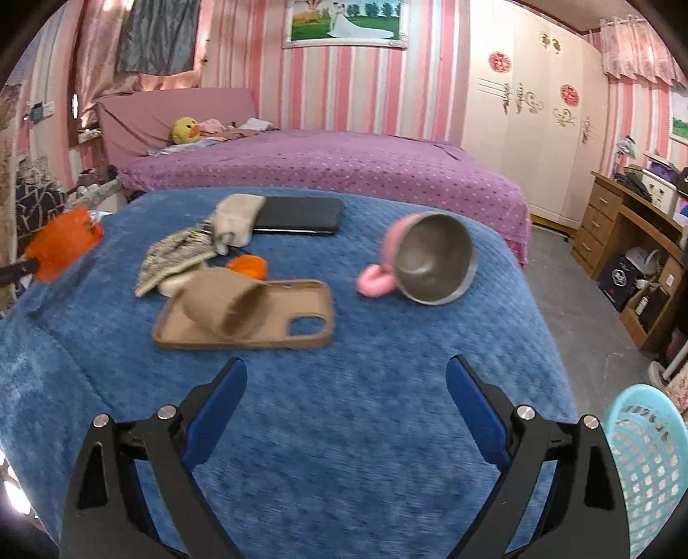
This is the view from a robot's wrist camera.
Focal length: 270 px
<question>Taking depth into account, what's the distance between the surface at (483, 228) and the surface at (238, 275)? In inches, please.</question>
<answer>Around 13.7 inches</answer>
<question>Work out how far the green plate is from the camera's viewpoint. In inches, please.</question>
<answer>Not visible</answer>
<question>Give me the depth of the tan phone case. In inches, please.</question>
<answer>Around 7.2 inches</answer>
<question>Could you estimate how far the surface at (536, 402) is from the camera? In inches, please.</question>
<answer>Around 5.5 inches</answer>
